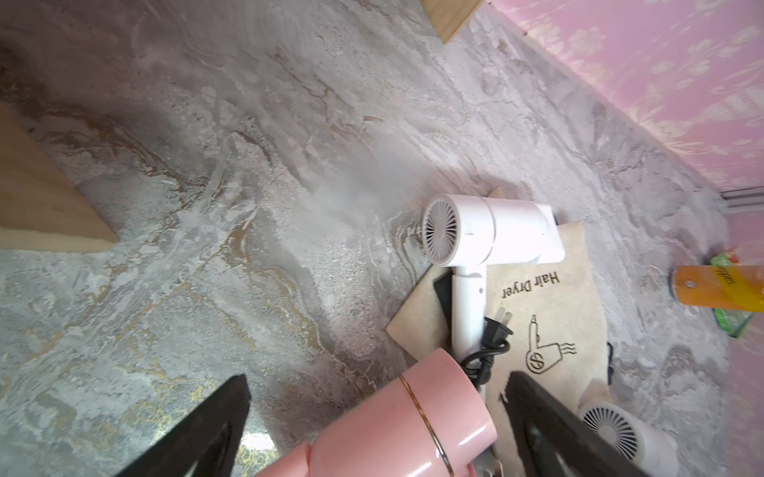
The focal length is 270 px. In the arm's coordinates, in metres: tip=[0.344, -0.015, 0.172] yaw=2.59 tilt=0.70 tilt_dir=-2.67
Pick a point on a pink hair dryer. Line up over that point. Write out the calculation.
Pink hair dryer: at (420, 429)
Spot straight below the gripper: (307, 314)
Error right in the image: about 0.055 m
Error up in the image: about -0.055 m
Image right, in the arm's axes = (cos(yaw), sin(yaw)) = (cos(2.59), sin(2.59)) = (-0.852, 0.524)
Image up, in the arm's axes = (-sin(yaw), cos(yaw)) = (-0.524, -0.852)
Move = error right * image right + error up * image up = 0.055 * (-0.852, 0.524) + (-0.055) * (-0.524, -0.852) = (-0.018, 0.076) m
Goal = tip + move = (0.344, -0.015) + (-0.018, 0.076) = (0.326, 0.061) m
Length of the move = sqrt((-0.018)^2 + 0.076^2) = 0.078 m
Lined up before the move (within 0.02 m)? 0.078 >= 0.02, so no
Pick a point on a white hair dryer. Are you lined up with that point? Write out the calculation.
White hair dryer: at (478, 232)
Spot straight below the gripper: (307, 314)
Error right in the image: about 0.136 m
Error up in the image: about 0.067 m
Image right, in the arm's axes = (cos(yaw), sin(yaw)) = (cos(2.59), sin(2.59)) = (-0.852, 0.524)
Image up, in the arm's axes = (-sin(yaw), cos(yaw)) = (-0.524, -0.852)
Move = error right * image right + error up * image up = 0.136 * (-0.852, 0.524) + 0.067 * (-0.524, -0.852) = (-0.151, 0.014) m
Goal = tip + move = (0.344, -0.015) + (-0.151, 0.014) = (0.193, -0.001) m
Length of the move = sqrt((-0.151)^2 + 0.014^2) = 0.152 m
Lined up (within 0.02 m)? 0.152 >= 0.02, so no
